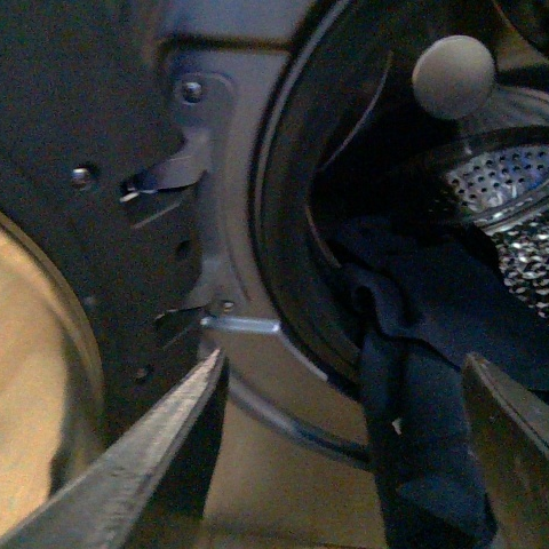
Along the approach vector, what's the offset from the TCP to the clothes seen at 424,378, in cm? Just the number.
19.0

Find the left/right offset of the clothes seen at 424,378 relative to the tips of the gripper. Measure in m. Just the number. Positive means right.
+0.089

